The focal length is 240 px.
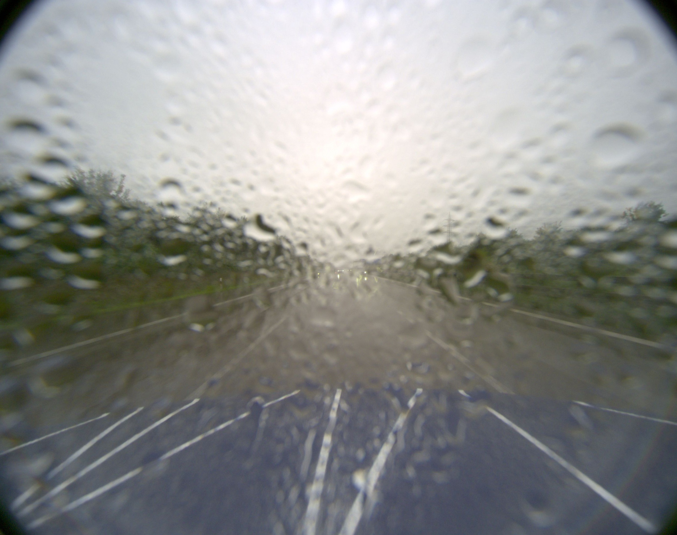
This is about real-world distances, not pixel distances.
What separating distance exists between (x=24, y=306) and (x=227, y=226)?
2797cm

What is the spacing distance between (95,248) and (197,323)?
15634mm

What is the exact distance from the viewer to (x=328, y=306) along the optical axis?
10.2 meters

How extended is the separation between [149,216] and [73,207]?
22.7ft

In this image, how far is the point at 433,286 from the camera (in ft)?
54.8

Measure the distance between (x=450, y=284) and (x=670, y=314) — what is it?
31.4 feet

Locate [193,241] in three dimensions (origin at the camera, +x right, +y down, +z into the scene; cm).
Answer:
(-1704, -334, 2761)

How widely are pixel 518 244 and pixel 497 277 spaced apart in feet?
147

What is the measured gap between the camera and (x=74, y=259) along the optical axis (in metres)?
13.5

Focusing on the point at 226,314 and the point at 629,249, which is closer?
the point at 226,314

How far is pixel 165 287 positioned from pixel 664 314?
915 inches

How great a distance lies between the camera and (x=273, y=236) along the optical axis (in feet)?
219

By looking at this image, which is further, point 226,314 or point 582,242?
point 582,242

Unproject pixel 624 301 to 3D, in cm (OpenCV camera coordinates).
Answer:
(694, 77, 580)

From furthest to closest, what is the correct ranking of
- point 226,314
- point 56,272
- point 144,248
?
1. point 144,248
2. point 56,272
3. point 226,314

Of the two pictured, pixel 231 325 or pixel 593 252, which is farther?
pixel 593 252

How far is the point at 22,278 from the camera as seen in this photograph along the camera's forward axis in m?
10.6

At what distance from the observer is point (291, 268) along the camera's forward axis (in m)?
67.0

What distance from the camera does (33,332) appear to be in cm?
698

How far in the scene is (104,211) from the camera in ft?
51.8

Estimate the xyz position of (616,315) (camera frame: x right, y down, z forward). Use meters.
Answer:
(6.64, 1.09, 5.70)

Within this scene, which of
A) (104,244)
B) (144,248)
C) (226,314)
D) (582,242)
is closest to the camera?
(226,314)

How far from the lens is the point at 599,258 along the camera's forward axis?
30.5m
